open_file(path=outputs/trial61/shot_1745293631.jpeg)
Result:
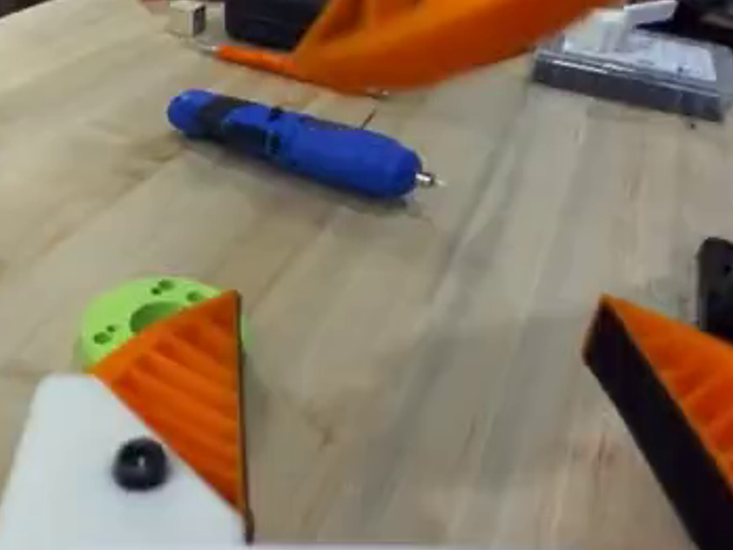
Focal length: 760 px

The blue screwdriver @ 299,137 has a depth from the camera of 22.4 in.
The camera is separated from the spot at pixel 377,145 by 22.0 in.
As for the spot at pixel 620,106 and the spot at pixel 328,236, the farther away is the spot at pixel 620,106.
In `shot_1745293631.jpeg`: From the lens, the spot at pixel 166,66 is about 29.1 in away.
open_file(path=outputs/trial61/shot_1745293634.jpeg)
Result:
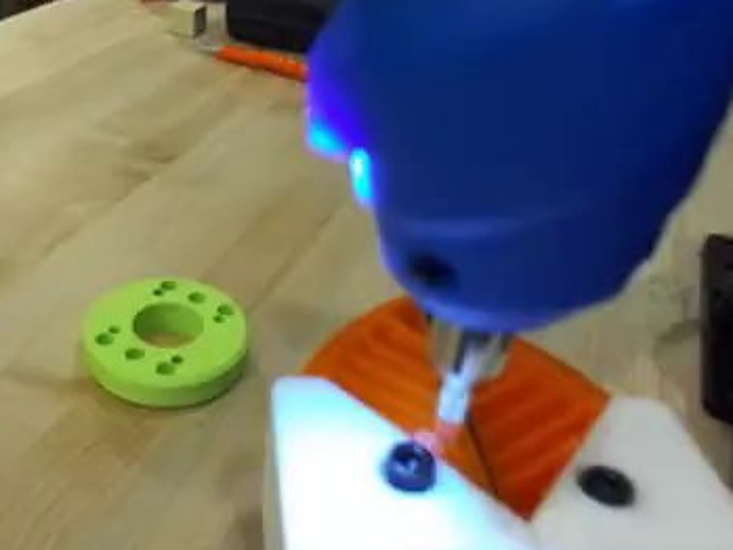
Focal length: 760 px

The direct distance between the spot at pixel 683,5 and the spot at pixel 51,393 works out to 14.2 in.
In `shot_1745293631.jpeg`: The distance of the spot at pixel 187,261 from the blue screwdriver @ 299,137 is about 5.7 in.
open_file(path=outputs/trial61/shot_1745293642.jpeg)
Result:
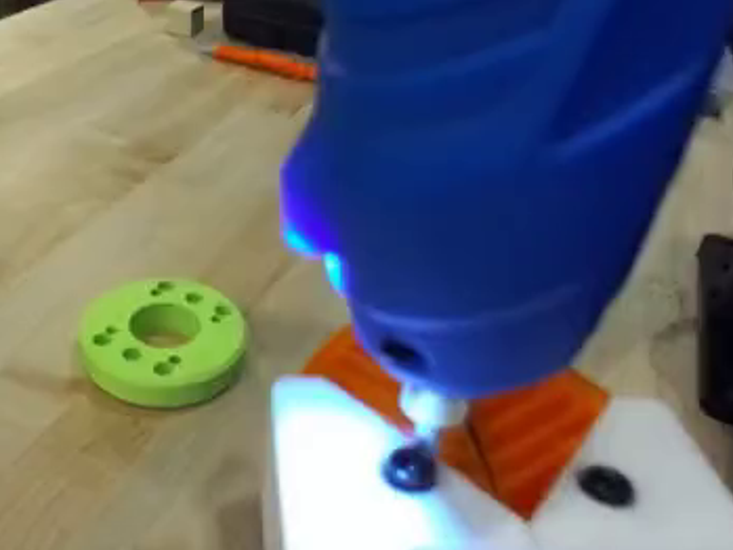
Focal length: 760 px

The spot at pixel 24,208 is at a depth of 19.6 in.
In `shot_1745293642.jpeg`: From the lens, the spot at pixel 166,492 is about 13.2 in away.
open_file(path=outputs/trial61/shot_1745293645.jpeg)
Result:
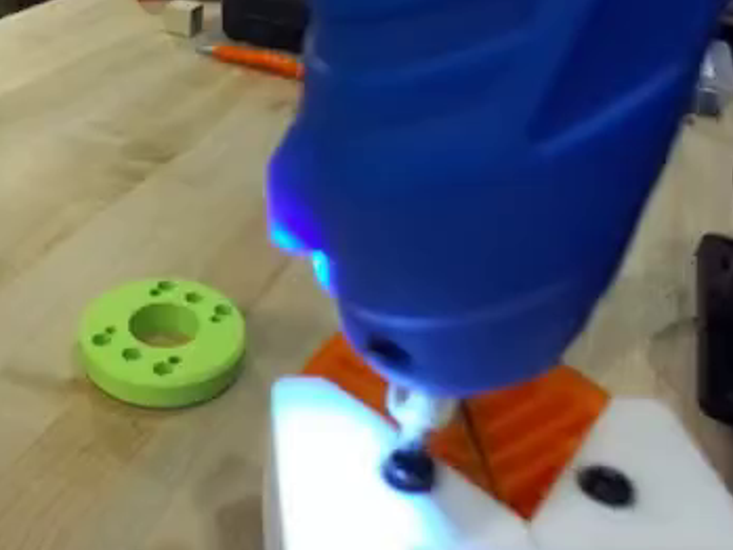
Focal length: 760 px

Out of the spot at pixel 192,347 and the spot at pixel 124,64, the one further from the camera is the spot at pixel 124,64.
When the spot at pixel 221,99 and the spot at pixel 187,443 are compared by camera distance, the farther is the spot at pixel 221,99.
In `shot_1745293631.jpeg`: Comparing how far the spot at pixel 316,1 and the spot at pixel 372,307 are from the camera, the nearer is the spot at pixel 372,307.
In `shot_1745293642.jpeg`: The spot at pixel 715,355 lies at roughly 18.6 in from the camera.
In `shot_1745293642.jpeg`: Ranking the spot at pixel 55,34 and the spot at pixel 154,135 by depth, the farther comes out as the spot at pixel 55,34.
